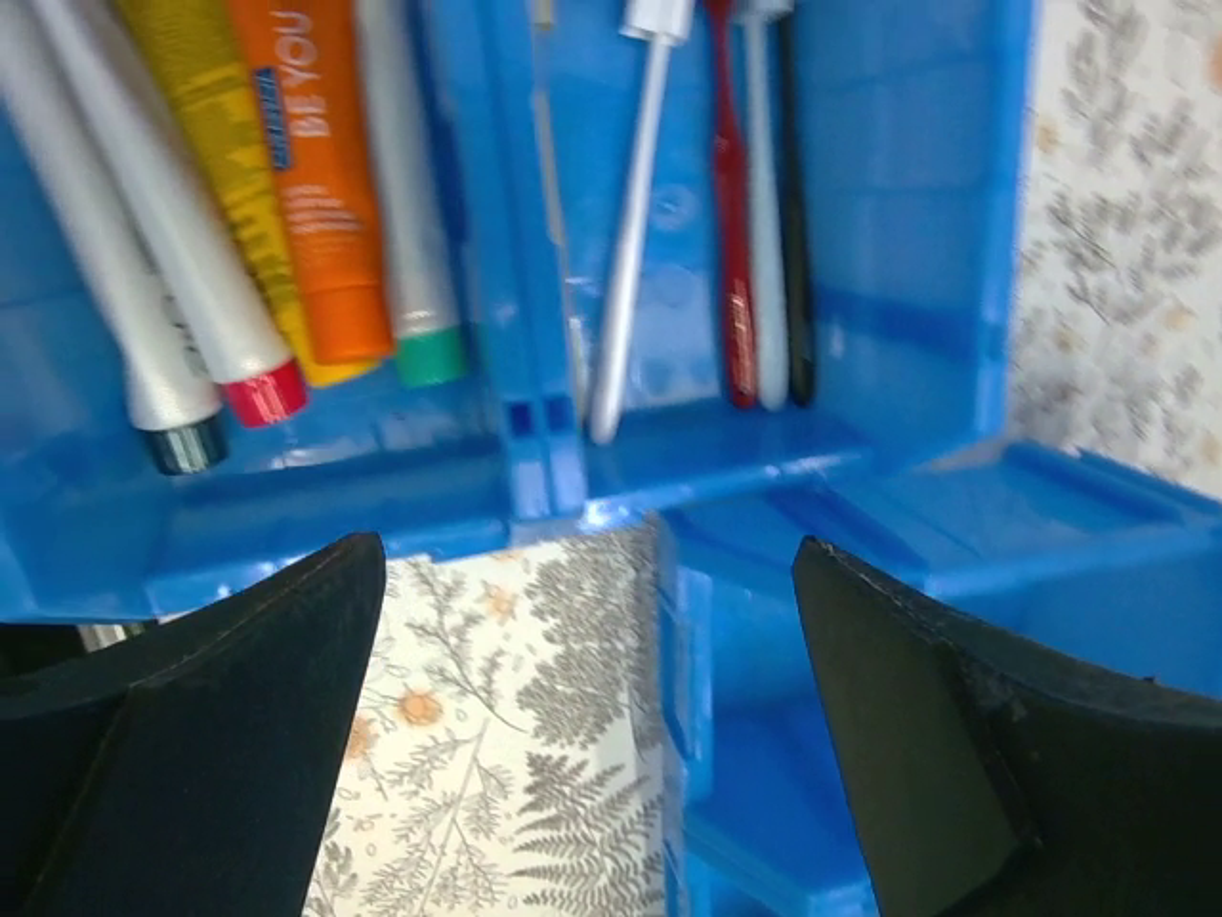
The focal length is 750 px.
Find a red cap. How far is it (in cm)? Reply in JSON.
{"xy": [264, 400], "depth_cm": 26.9}
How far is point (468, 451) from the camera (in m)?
0.320
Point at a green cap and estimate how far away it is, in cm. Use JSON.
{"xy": [430, 358], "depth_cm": 27.7}
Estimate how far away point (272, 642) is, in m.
0.099
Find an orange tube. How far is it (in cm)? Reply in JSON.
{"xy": [298, 42], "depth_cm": 23.0}
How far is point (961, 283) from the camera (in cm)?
24.0
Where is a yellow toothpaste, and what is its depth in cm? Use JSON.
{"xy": [184, 37], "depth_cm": 24.0}
